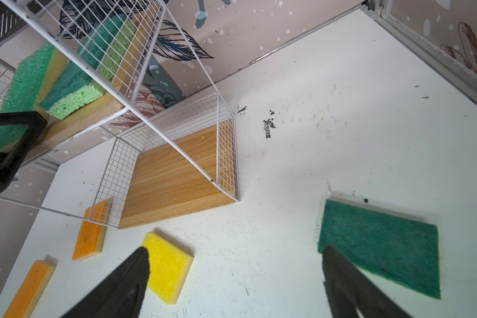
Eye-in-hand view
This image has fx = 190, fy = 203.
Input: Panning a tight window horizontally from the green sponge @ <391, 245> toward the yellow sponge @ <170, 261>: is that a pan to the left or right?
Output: Left.
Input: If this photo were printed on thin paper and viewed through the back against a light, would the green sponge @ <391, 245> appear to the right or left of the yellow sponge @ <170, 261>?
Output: Left.
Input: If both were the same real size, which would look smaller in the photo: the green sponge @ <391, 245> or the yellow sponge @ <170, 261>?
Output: The yellow sponge.
